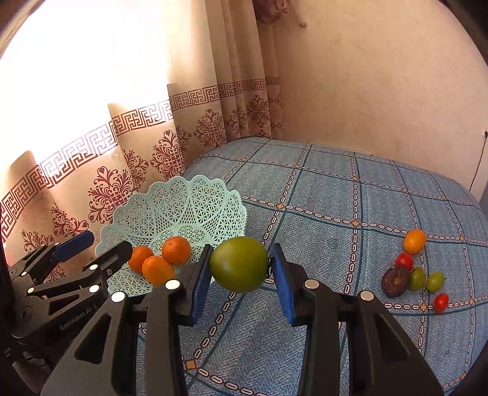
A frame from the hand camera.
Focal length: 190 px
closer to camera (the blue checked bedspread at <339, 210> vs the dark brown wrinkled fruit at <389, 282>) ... the dark brown wrinkled fruit
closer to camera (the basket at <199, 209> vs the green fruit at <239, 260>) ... the green fruit
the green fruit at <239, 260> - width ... 0.03 metres
